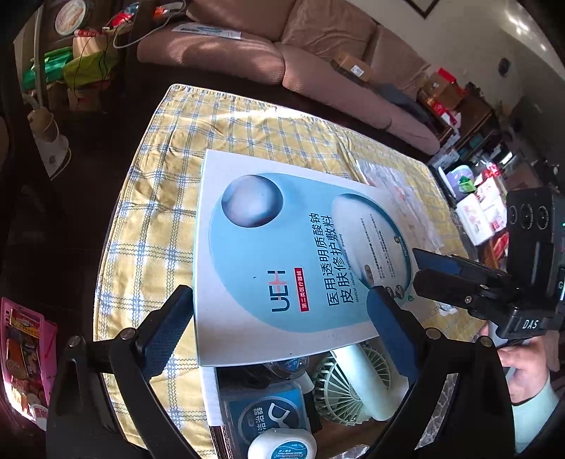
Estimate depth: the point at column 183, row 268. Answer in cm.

17.6cm

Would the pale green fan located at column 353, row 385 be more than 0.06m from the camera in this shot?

yep

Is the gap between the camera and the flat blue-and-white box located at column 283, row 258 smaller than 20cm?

yep

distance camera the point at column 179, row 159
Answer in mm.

232mm

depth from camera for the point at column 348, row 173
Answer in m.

0.332m

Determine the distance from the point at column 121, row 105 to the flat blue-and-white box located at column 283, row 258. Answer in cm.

108.0cm

